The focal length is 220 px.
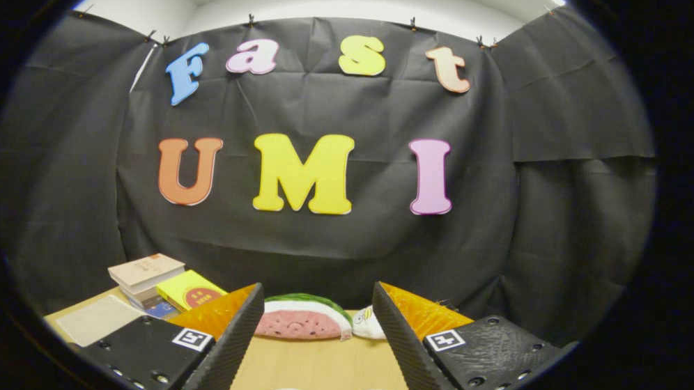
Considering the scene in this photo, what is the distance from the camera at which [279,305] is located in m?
0.485

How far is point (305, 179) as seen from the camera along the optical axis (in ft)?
2.558

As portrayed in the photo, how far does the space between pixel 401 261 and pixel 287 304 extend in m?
0.468

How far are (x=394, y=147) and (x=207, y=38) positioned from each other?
1.164 metres

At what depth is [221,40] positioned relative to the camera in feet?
2.374

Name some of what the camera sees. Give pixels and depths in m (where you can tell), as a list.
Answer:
- yellow book (189,290): 0.497 m
- pale sheet (97,320)
- wooden table (320,370)
- watermelon-slice cushion (301,320): 0.477 m
- black cloth wall (320,258): 0.773 m
- small white soft toy (368,324): 0.489 m

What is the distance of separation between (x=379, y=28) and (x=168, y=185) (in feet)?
4.132

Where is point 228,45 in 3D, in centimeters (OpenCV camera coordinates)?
(-56.0, -83.8, 73.4)

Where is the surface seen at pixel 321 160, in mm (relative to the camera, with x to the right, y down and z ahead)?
(-89, -139, 782)

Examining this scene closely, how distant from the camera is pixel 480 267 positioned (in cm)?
78.3

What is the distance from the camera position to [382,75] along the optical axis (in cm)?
77.9

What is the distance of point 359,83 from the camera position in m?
0.771

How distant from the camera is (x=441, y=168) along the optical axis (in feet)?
2.575

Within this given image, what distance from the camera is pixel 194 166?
74.7 cm

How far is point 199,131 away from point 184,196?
32.0 cm
